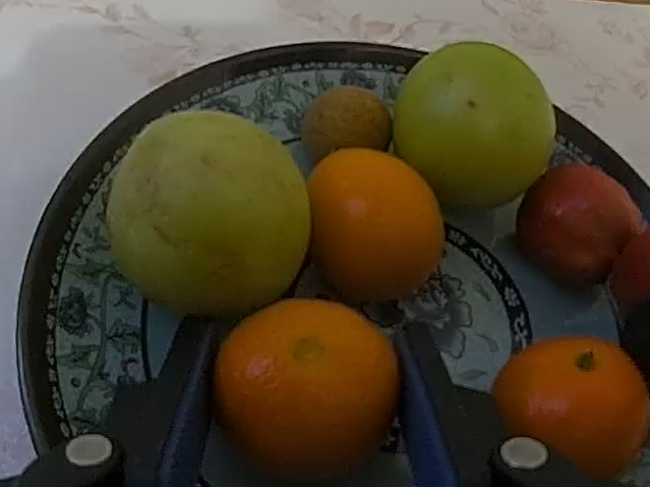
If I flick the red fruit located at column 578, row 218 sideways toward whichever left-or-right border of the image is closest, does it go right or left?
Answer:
right
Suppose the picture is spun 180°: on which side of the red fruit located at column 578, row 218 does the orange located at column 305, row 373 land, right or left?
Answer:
right
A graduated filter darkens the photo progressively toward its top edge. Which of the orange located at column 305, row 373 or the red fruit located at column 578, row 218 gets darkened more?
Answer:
the red fruit
